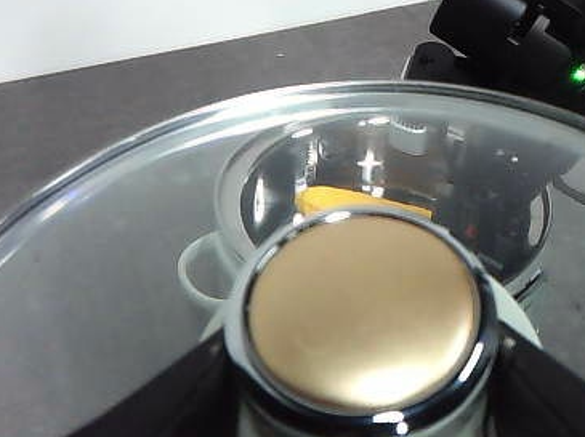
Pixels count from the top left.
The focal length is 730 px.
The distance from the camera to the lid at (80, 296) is 194 millimeters.
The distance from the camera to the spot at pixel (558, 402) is 95 millimeters.
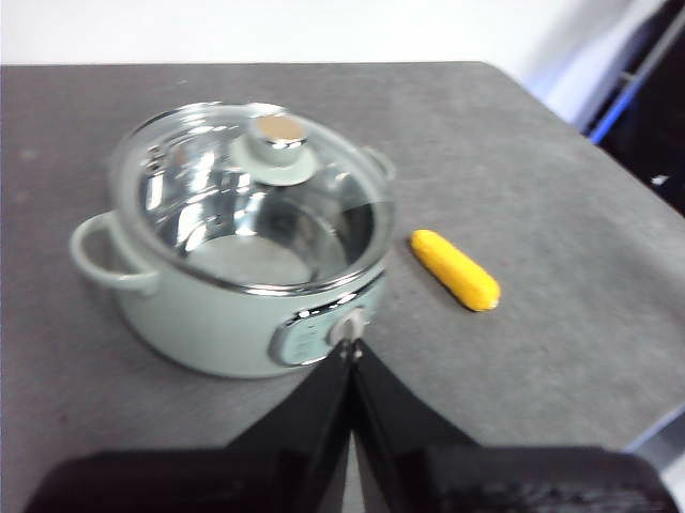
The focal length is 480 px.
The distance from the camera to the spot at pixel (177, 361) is 409 millimeters.
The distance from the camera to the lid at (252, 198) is 505 millimeters.
